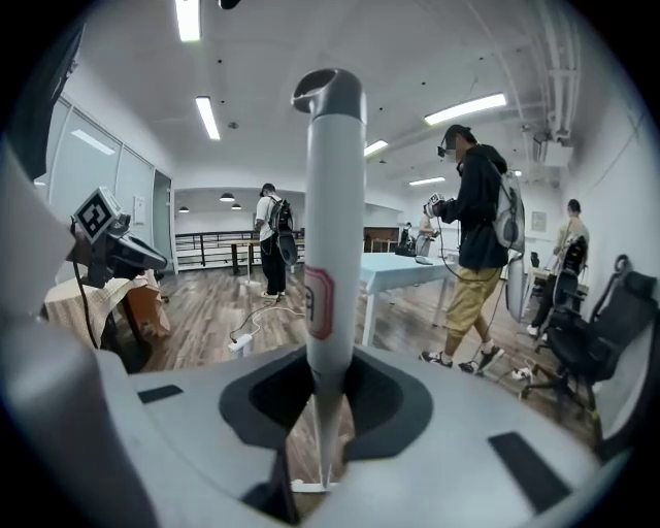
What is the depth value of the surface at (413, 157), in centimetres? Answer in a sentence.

The surface at (413, 157) is at a depth of 364.0 centimetres.

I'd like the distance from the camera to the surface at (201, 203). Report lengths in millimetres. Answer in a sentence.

The camera is separated from the surface at (201, 203) by 4847 millimetres.

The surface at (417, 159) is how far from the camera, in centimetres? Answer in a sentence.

The z-distance from the camera to the surface at (417, 159) is 369.5 centimetres.

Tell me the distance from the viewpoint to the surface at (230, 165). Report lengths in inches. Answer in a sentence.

The z-distance from the camera to the surface at (230, 165) is 118.5 inches.

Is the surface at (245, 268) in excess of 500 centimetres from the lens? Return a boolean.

false

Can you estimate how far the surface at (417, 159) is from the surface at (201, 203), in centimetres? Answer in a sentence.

Measured in 3D, the distance from the surface at (201, 203) to the surface at (417, 159) is 781.7 centimetres.

